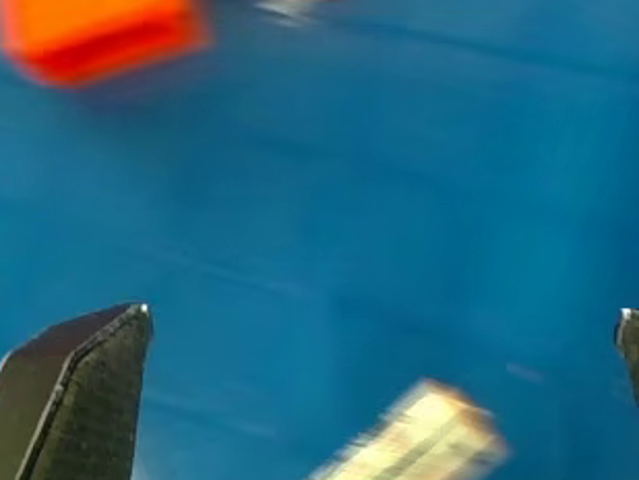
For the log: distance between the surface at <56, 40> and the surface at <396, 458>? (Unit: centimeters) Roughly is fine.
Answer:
10 centimeters
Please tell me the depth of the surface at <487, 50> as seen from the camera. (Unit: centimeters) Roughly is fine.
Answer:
About 15 centimeters.
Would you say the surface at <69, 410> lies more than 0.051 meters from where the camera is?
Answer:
yes
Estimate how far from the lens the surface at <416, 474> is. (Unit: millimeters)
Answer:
That's 136 millimeters.
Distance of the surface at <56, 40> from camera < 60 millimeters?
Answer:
no
